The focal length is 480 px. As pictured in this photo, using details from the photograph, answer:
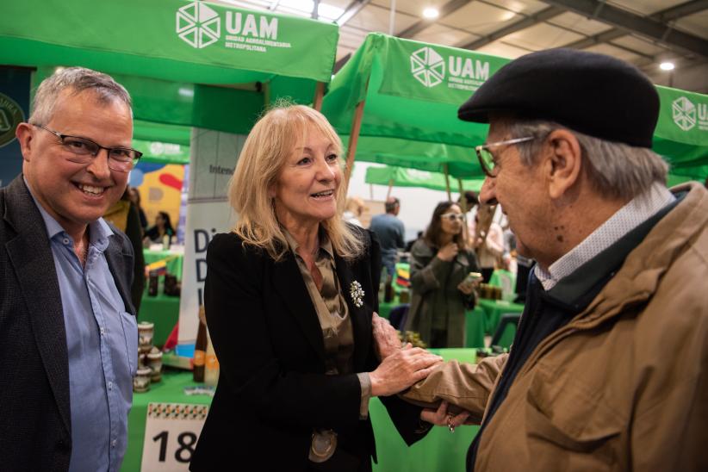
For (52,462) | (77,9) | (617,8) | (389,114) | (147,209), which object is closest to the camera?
(52,462)

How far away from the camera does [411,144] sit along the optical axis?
5.94 meters

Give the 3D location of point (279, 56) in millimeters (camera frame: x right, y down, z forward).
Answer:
(-363, -876, 2324)

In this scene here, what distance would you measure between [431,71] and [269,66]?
3.05 feet

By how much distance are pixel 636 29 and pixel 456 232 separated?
655cm

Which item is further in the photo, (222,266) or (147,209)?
(147,209)

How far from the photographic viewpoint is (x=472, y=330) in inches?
219

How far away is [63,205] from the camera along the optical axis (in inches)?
54.1

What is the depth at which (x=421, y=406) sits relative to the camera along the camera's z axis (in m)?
1.57

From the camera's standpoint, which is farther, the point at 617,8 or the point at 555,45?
the point at 555,45

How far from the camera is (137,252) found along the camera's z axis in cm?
290

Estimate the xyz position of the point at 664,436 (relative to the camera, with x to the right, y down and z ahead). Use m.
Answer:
(0.48, 0.31, 0.74)

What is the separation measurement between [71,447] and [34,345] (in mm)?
293

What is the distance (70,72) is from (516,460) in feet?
4.99

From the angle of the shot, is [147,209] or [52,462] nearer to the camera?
[52,462]

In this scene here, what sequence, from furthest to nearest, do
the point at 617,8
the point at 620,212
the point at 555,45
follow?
the point at 555,45 > the point at 617,8 > the point at 620,212

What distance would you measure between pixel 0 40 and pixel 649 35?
9.41 metres

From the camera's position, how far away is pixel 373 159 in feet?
22.3

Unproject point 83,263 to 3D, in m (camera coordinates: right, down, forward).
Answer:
(-0.86, 0.09, 1.50)

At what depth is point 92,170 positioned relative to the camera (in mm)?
1393

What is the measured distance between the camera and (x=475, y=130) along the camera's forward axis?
4.29m

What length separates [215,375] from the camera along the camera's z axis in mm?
2646

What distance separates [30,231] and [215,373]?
5.14ft
